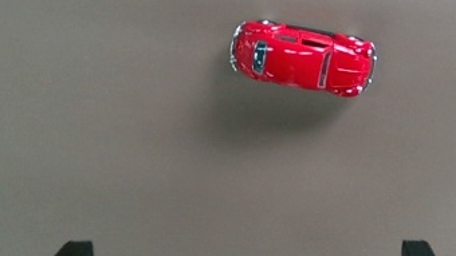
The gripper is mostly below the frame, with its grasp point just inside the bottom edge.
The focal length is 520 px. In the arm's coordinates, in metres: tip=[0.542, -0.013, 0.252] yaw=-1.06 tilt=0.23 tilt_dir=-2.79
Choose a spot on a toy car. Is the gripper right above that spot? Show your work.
Toy car: pixel (275, 52)
Spot straight below the gripper: (278, 47)
Gap right in the picture ≈ -0.002 m
Gap up in the picture ≈ -0.003 m
Picture right, in the arm's axes = (cos(yaw), sin(yaw)) = (cos(-1.06), sin(-1.06)) = (0.489, -0.872)
Picture up, in the arm's axes = (-sin(yaw), cos(yaw)) = (0.872, 0.489)
Move = gap right · picture right + gap up · picture up = -0.002 · (0.489, -0.872) + (-0.003) · (0.872, 0.489) = (-0.004, 0.000) m
Target = tip + move = (0.542, -0.013) + (-0.004, 0.000) = (0.538, -0.013) m
Length of the move = √((-0.004)² + 0.000²) = 0.004 m
Lined up (within 0.02 m)? 0.004 < 0.02, so yes
